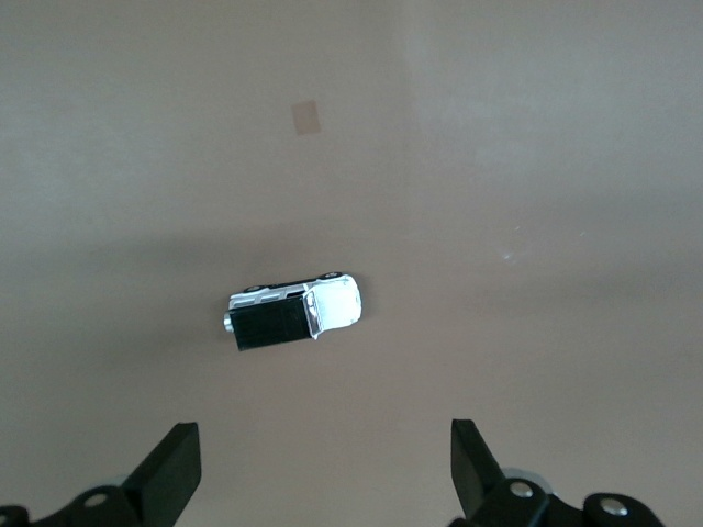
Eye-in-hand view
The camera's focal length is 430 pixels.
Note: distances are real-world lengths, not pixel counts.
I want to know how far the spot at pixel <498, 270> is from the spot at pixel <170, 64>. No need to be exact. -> 38 centimeters
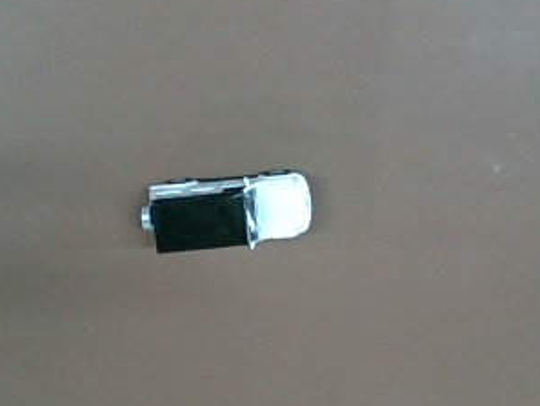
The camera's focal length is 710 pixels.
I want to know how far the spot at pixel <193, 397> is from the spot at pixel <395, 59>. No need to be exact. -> 34 centimeters
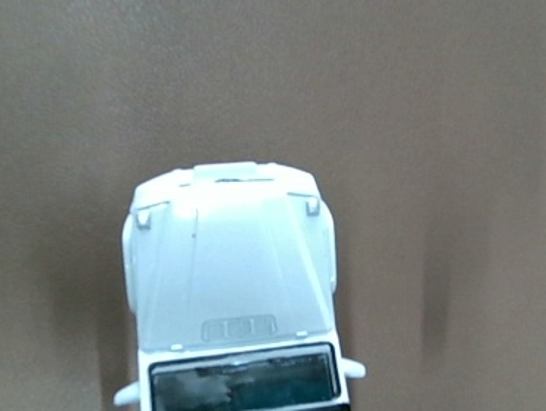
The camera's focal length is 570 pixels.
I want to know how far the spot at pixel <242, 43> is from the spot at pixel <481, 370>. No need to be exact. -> 12 centimeters
